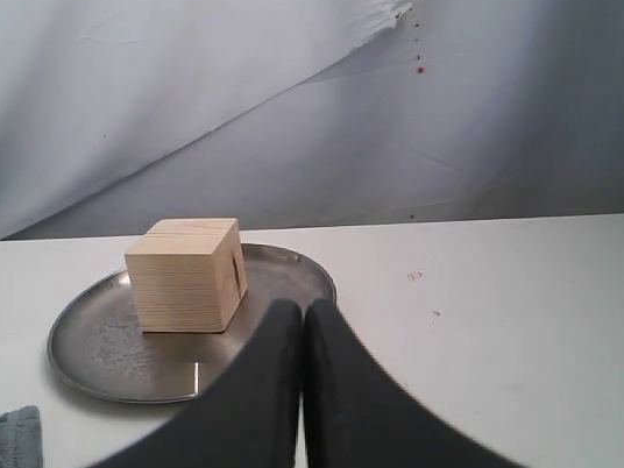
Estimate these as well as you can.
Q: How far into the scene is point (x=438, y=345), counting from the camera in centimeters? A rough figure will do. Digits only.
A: 48
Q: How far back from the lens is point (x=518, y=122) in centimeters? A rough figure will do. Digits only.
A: 88
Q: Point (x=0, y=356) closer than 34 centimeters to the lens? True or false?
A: false
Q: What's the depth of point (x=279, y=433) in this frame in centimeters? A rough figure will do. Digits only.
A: 7
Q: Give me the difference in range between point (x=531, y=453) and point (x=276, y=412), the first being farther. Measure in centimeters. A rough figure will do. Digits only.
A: 30
